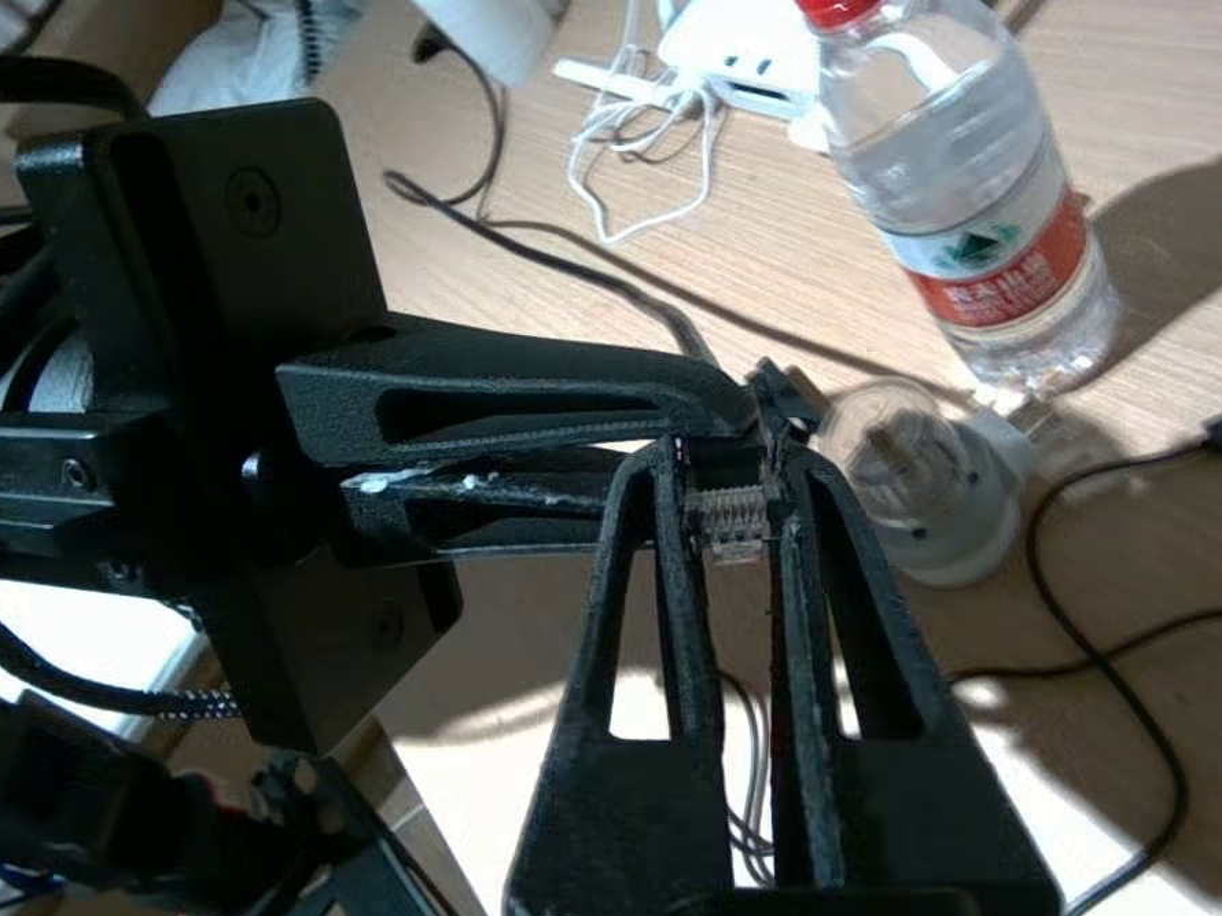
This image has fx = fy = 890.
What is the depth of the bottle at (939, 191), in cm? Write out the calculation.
True span: about 6.1 cm
Endpoints: (870, 219), (1057, 145)
Apparent span = sqrt((1057 - 870)^2 + (219 - 145)^2) = 201 px
Distance from the camera = focal length * true span / apparent span = 890 * 6.1 / 201 = 27.0 cm
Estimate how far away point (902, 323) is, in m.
0.423
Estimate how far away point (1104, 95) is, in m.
0.407
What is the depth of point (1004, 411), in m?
0.372
